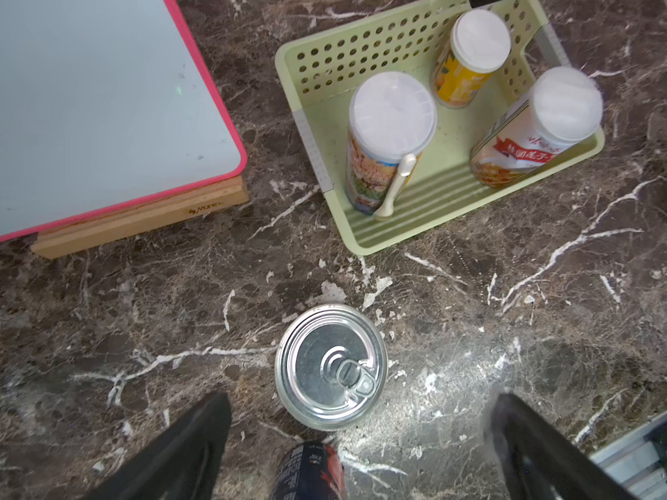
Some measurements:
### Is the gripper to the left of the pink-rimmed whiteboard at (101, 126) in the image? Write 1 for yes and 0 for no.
0

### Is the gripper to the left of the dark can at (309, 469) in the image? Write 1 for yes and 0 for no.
0

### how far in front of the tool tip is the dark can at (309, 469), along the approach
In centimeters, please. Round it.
8 centimeters

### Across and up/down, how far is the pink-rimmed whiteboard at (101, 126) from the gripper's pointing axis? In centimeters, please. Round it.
Left: 19 centimeters / up: 7 centimeters

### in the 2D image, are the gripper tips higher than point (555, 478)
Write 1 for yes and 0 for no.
1

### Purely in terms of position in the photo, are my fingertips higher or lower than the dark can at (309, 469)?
Higher

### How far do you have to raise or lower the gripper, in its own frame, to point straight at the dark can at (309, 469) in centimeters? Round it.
Down: 19 centimeters

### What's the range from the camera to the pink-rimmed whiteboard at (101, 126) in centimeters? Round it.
20 centimeters

